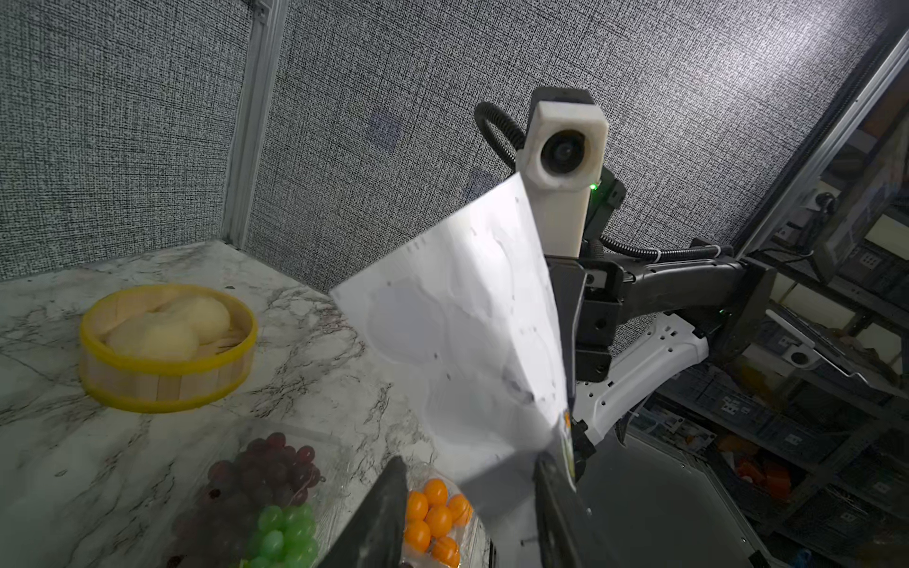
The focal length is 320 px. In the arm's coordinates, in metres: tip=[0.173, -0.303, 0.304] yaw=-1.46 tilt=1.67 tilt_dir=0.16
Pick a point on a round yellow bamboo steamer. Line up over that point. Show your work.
Round yellow bamboo steamer: pixel (166, 344)
Going straight down, the gripper lands: below the picture
Gap right in the picture ≈ -0.262 m
Gap up in the picture ≈ 0.232 m
Picture right, in the arm's axes = (cos(yaw), sin(yaw)) = (cos(-1.46), sin(-1.46)) = (0.111, -0.994)
Picture up, in the arm's axes = (-sin(yaw), cos(yaw)) = (0.994, 0.111)
Move = gap right × picture right + gap up × picture up = -0.262 × (0.111, -0.994) + 0.232 × (0.994, 0.111) = (0.202, 0.286) m
Goal = tip + move = (0.173, -0.303) + (0.202, 0.286) = (0.375, -0.017) m
Distance to move = √(0.202² + 0.286²) = 0.350 m
Lined up before the move (within 0.02 m)? 0.350 ≥ 0.02, so no
